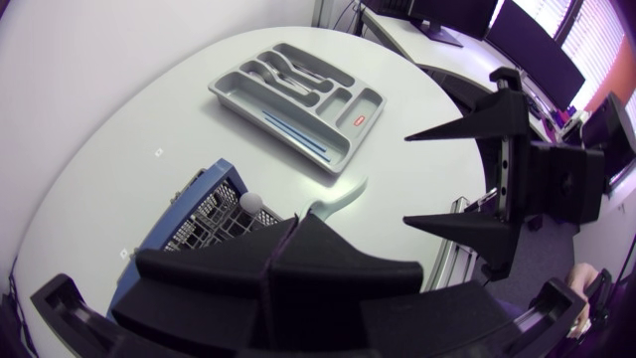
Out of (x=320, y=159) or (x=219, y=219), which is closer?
(x=219, y=219)

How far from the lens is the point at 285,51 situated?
61.6 cm

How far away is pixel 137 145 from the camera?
42.4cm

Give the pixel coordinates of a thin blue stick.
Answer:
(293, 134)

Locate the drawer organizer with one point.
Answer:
(234, 95)

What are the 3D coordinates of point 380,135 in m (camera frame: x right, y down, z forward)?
(0.172, -0.064, 0.522)

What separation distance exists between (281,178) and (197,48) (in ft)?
1.929

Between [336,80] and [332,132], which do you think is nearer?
[332,132]

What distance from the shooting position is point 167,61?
0.568m

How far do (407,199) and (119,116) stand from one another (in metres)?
0.771

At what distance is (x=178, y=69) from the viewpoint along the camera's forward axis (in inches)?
22.86

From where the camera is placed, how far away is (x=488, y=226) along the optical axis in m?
0.103

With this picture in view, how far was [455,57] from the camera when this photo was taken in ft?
3.035

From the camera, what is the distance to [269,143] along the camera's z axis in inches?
18.51

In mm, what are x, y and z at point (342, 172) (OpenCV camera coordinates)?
(69, 21, 455)

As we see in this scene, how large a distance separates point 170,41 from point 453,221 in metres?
0.785

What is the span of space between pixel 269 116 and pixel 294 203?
21.6cm

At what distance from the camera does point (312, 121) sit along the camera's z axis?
476 millimetres

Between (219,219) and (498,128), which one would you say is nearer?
(498,128)
